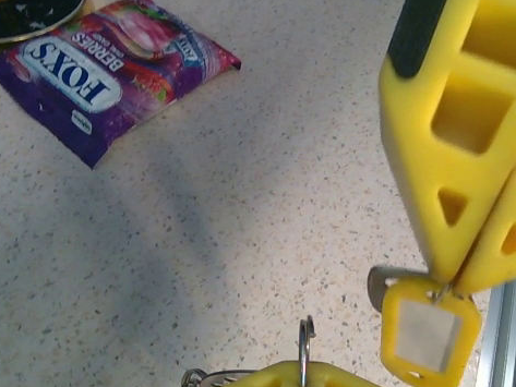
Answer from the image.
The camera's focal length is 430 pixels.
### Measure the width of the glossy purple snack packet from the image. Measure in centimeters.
Around 15.0 centimetres.

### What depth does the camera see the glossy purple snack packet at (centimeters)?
Around 32.7 centimetres.

